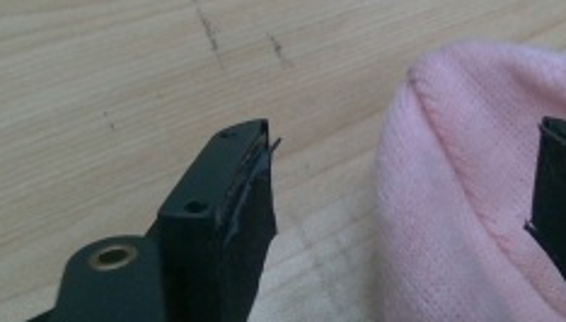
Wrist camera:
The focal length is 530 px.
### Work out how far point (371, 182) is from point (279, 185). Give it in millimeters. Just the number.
29

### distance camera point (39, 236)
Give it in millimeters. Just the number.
170

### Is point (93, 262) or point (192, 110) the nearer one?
point (93, 262)

